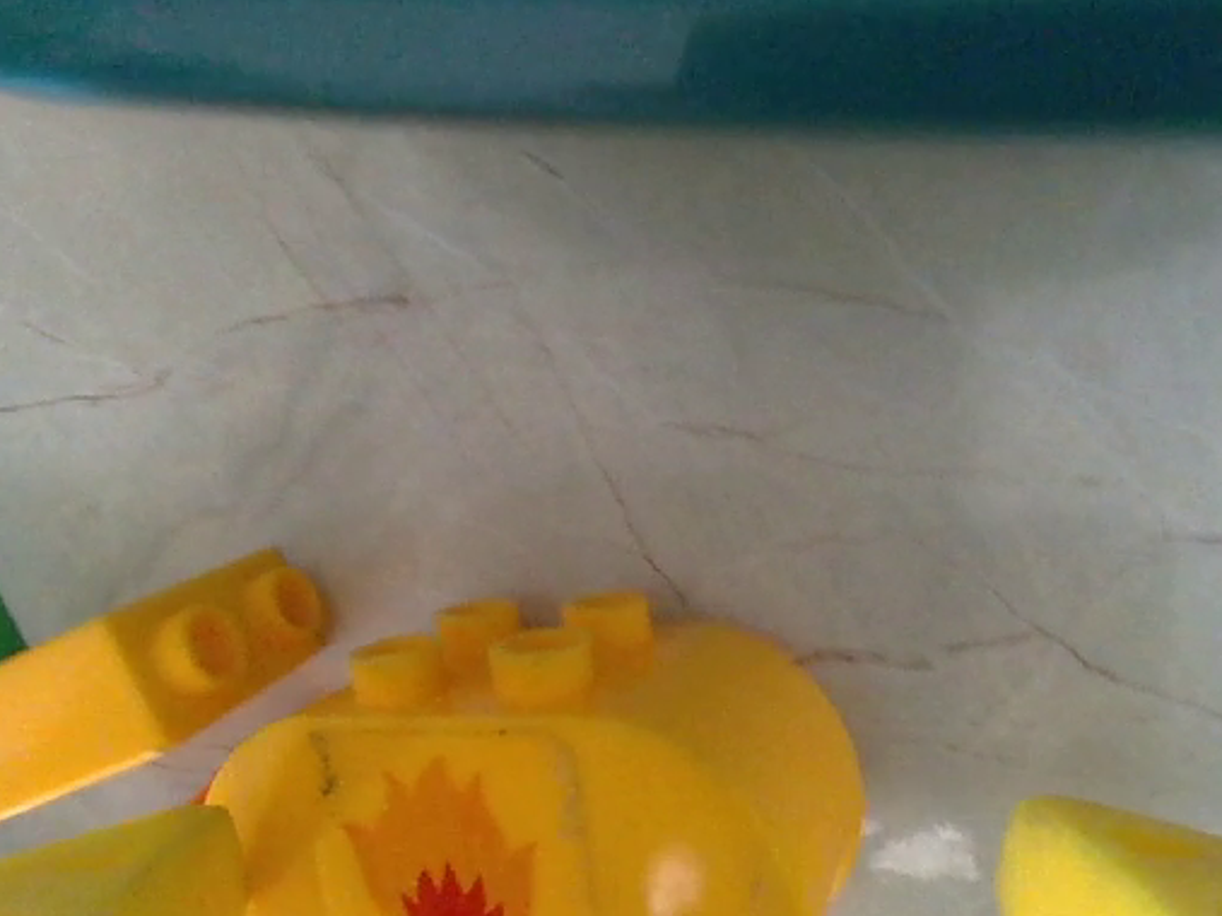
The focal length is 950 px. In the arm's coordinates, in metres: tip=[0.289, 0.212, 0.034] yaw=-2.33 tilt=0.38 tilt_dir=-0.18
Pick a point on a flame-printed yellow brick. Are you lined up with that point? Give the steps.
Flame-printed yellow brick: pixel (567, 806)
Where the gripper would land: (618, 852)
Offset right in the picture ~ -0.001 m
Offset up in the picture ~ 0.010 m
Picture right, in the arm's axes = (cos(yaw), sin(yaw)) = (cos(-2.33), sin(-2.33)) = (-0.688, -0.725)
Picture up, in the arm's axes = (-sin(yaw), cos(yaw)) = (0.725, -0.688)
Move = offset right * picture right + offset up * picture up = -0.001 * (-0.688, -0.725) + 0.010 * (0.725, -0.688) = (0.008, -0.006) m
Goal = tip + move = (0.289, 0.212) + (0.008, -0.006) = (0.297, 0.206) m
Length of the move = sqrt(0.008**2 + (-0.006)**2) = 0.010 m
Lined up (within 0.02 m)? 0.010 < 0.02, so yes
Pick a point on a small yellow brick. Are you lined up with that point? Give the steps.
Small yellow brick: pixel (85, 697)
Where the gripper would land: (618, 852)
Offset right in the picture ~ -0.054 m
Offset up in the picture ~ 0.015 m
Picture right, in the arm's axes = (cos(yaw), sin(yaw)) = (cos(-2.33), sin(-2.33)) = (-0.688, -0.725)
Picture up, in the arm's axes = (-sin(yaw), cos(yaw)) = (0.725, -0.688)
Move = offset right * picture right + offset up * picture up = -0.054 * (-0.688, -0.725) + 0.015 * (0.725, -0.688) = (0.048, 0.029) m
Goal = tip + move = (0.289, 0.212) + (0.048, 0.029) = (0.337, 0.241) m
Length of the move = sqrt(0.048**2 + 0.029**2) = 0.056 m
Lined up (within 0.02 m)? 0.056 >= 0.02, so no
